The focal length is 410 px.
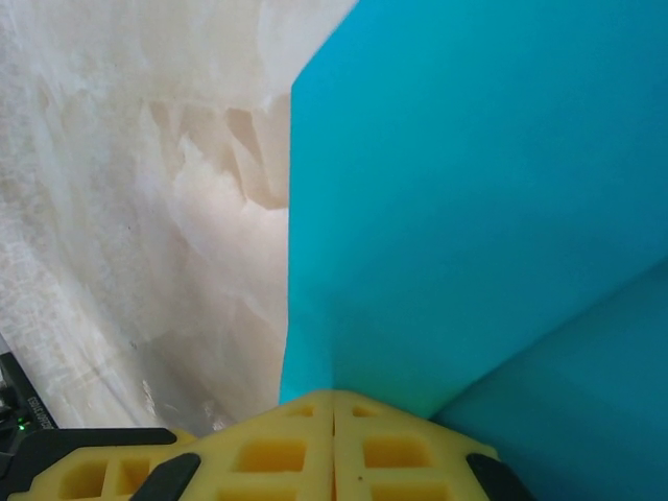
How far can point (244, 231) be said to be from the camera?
101 mm

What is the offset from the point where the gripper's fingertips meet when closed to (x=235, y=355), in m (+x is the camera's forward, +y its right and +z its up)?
(0.024, -0.029, 0.007)

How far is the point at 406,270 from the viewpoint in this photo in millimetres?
71

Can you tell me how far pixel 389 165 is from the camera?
0.068 m

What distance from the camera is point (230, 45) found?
89 mm

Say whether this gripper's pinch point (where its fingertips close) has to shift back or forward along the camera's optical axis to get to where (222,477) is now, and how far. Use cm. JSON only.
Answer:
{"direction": "back", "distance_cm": 3.6}

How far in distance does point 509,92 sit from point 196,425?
143mm

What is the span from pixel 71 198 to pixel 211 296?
0.340ft

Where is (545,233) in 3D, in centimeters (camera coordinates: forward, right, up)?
(5.6, 2.9, 0.3)

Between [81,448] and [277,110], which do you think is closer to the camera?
[277,110]

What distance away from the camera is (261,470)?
7.1 cm

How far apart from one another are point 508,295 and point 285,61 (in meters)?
0.059

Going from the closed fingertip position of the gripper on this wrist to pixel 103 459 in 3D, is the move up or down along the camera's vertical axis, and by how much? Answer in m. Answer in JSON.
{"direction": "down", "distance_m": 0.022}

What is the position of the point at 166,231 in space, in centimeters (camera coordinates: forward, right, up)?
(12.7, -5.2, 0.7)

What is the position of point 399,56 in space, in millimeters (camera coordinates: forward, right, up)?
(63, 10, 30)

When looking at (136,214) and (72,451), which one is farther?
(136,214)

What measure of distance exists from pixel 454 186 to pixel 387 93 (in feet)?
0.061

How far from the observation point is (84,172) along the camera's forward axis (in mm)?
160

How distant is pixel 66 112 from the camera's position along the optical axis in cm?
15.8

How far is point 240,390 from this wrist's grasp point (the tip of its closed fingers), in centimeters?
3.9

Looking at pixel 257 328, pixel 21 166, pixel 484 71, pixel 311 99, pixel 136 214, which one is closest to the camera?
pixel 484 71

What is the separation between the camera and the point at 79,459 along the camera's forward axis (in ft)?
0.367

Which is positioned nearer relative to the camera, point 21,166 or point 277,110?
point 277,110

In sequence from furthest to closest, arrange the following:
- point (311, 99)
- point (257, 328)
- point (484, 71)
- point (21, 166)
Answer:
point (21, 166)
point (257, 328)
point (311, 99)
point (484, 71)

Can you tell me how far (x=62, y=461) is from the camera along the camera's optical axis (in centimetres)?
11.0

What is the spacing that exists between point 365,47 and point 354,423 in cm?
6.4
